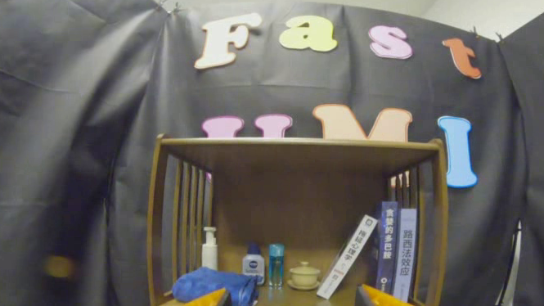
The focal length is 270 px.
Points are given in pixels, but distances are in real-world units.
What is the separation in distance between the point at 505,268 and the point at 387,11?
1528 mm

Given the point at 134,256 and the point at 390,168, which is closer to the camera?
the point at 390,168

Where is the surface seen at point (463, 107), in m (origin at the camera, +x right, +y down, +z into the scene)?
(0.786, -0.253, 0.906)

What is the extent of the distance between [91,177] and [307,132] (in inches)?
29.02

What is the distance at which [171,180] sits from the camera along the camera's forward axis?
2.814 feet

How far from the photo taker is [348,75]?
37.68 inches

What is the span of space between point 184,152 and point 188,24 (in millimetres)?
908

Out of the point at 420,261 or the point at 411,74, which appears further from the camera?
the point at 411,74

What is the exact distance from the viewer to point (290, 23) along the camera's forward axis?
1085 mm

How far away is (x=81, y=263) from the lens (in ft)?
2.091

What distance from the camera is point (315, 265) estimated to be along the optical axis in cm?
71.2

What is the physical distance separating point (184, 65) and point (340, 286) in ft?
3.514

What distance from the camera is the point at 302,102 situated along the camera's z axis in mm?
917

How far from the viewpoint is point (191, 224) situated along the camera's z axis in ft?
2.061

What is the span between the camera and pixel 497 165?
786 mm

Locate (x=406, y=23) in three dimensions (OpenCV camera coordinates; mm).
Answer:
(653, -801, 1107)

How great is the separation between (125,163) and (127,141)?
0.092 meters

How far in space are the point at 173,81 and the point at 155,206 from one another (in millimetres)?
687

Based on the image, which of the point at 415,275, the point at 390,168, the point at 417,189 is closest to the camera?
the point at 415,275

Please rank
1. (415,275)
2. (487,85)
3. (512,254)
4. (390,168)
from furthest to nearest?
(487,85)
(512,254)
(390,168)
(415,275)

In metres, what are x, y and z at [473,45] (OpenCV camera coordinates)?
(1.063, -0.746, 1.056)

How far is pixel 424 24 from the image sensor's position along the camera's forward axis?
1.114 meters

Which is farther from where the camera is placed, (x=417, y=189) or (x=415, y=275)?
(x=417, y=189)
